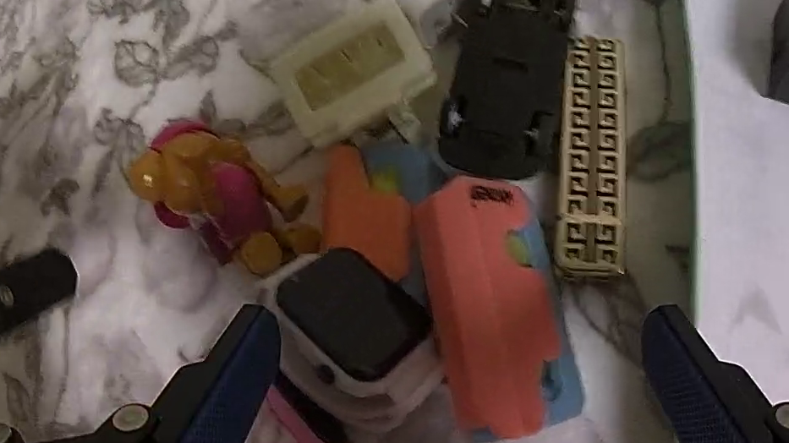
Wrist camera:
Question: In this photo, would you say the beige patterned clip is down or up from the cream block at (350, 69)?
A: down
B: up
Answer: A

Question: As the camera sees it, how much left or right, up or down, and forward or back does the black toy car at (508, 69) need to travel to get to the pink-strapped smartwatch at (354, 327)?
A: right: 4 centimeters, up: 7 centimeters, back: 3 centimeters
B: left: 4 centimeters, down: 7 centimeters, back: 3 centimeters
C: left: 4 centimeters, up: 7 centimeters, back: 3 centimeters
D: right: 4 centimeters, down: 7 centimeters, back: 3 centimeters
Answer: B

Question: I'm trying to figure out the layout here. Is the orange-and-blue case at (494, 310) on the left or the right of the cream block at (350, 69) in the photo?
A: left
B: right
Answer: B

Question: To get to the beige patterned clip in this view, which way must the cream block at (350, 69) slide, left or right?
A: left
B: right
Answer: B

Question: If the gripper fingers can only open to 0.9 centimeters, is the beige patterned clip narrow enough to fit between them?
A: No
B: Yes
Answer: A

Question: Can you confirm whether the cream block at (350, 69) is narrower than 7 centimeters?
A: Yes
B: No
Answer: A

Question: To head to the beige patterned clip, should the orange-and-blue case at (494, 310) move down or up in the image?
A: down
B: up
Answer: B

